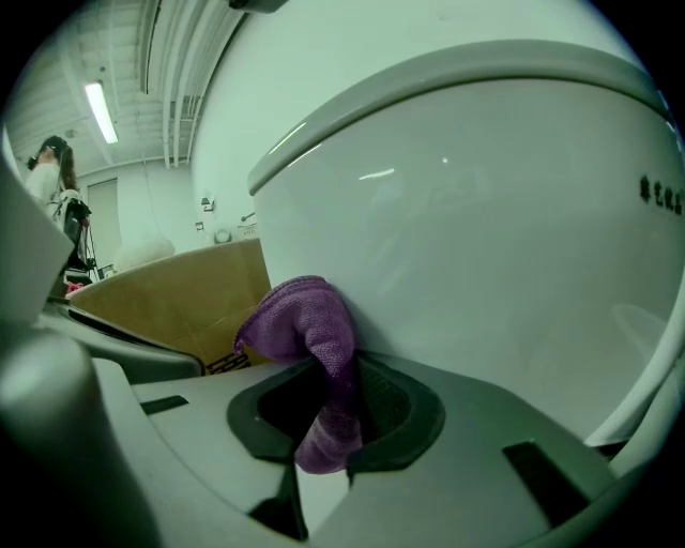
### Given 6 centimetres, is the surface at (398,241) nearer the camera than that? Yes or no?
No

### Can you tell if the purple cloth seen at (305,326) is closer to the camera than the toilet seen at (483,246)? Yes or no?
No

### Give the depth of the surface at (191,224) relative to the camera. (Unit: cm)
Approx. 257.5 centimetres

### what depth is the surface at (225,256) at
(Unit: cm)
Approx. 24.2 centimetres

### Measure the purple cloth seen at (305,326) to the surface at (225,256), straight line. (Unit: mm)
Approx. 232 millimetres

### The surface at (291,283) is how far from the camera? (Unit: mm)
Approx. 108 millimetres

